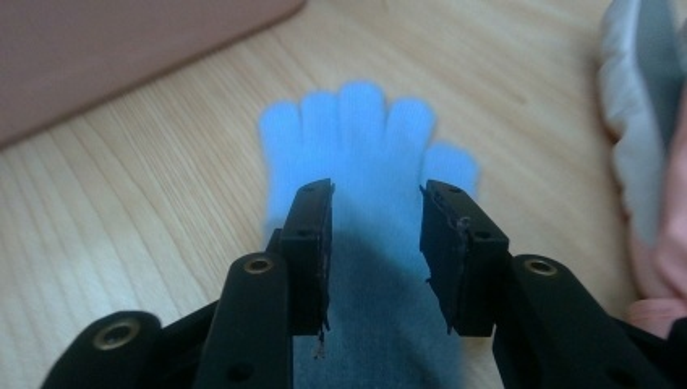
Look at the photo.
The spot at pixel (320, 299) lies at roughly 7.2 centimetres from the camera.
The spot at pixel (441, 125) lies at roughly 15.4 centimetres from the camera.
The spot at pixel (21, 342) lies at roughly 11.1 centimetres from the camera.
